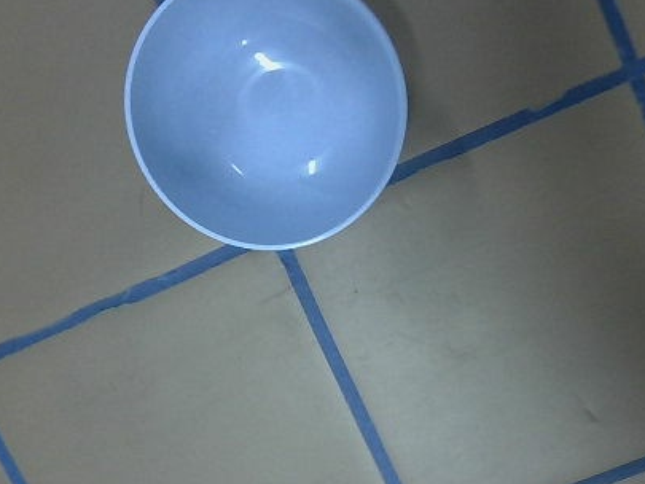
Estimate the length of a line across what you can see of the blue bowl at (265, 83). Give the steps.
Physical size: about 14.9 cm
Edge pixels: (141, 167), (390, 42)
Size in the image = sqrt((390 - 141)^2 + (167 - 42)^2) = 279 px
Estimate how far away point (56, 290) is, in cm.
48.7
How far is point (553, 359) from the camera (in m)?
0.478
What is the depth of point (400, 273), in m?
0.474
